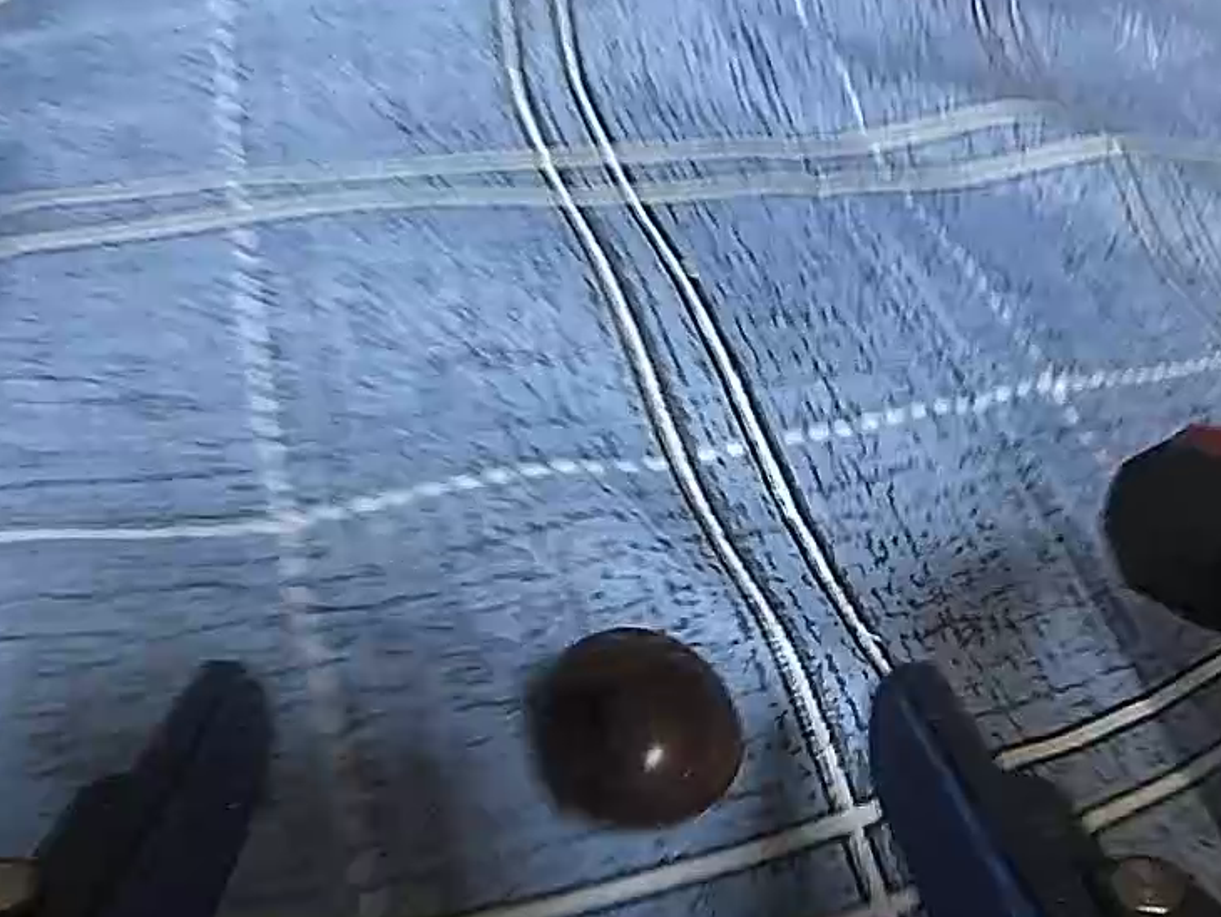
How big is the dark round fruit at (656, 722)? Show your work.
Actual size: about 2.7 cm
Opposite edges: (536, 753), (731, 704)
Size in the image = sqrt((731 - 536)^2 + (753 - 704)^2) = 201 px
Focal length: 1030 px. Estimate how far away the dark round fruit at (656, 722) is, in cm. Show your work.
Distance = focal length * actual size / size in the image = 1030 * 2.7 / 201 = 13.8 cm
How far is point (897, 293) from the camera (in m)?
0.217
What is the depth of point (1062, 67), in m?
0.295
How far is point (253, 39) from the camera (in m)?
0.242
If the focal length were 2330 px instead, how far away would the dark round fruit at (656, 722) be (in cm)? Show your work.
Distance = focal length * actual size / size in the image = 2330 * 2.7 / 201 = 31.3 cm
